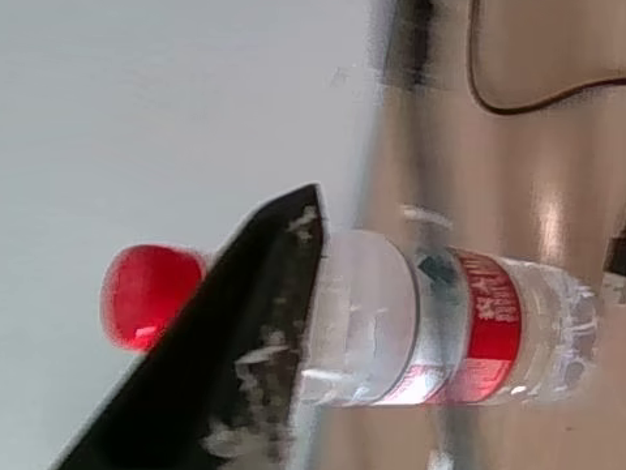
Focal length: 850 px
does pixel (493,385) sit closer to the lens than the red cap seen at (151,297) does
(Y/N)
N

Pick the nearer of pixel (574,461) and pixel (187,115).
Pixel (574,461)

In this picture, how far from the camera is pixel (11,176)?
Approx. 0.449m

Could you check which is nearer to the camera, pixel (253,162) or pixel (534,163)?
Pixel (534,163)

